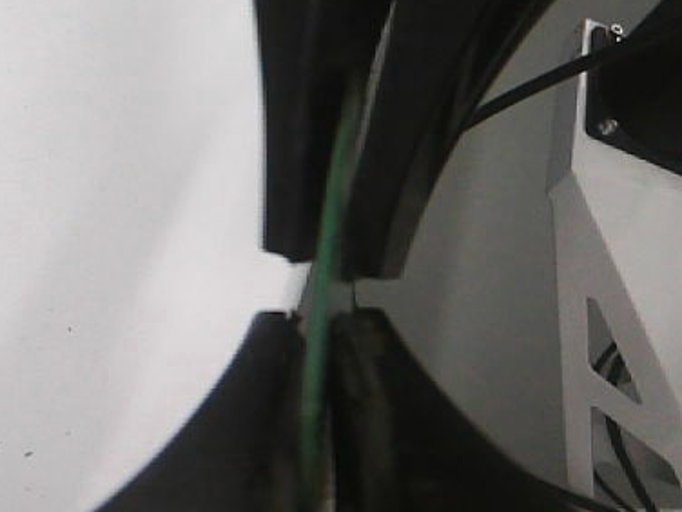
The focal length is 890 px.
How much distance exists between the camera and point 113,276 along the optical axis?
309 mm

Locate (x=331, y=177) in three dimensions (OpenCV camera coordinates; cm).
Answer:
(-0.1, -1.2, 13.4)

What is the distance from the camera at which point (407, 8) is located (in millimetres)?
121

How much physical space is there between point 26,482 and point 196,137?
0.144 meters

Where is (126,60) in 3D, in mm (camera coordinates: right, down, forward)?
(-88, -79, 355)

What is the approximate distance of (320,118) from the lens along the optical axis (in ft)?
0.446

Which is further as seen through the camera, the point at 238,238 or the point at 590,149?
the point at 590,149

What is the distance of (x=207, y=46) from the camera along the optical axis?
37.6cm

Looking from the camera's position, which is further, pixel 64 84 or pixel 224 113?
pixel 224 113

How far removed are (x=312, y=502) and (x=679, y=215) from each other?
385mm

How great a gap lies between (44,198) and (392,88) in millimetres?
219

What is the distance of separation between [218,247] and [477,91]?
8.25 inches

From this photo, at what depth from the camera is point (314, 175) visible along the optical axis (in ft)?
0.466

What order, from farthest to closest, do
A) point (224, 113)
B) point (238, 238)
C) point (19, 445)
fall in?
point (224, 113)
point (238, 238)
point (19, 445)

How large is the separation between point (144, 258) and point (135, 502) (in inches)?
9.74

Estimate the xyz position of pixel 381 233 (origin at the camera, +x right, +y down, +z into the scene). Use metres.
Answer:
(0.006, -0.003, 0.133)

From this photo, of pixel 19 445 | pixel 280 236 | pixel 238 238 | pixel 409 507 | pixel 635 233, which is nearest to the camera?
pixel 409 507

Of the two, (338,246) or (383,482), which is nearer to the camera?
(383,482)

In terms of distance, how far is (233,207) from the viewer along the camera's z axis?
34.1 centimetres

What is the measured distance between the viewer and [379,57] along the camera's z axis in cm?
14.0

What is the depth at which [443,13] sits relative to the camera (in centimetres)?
11.9

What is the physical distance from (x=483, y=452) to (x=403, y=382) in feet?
0.060

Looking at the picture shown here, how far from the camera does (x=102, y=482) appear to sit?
0.908ft
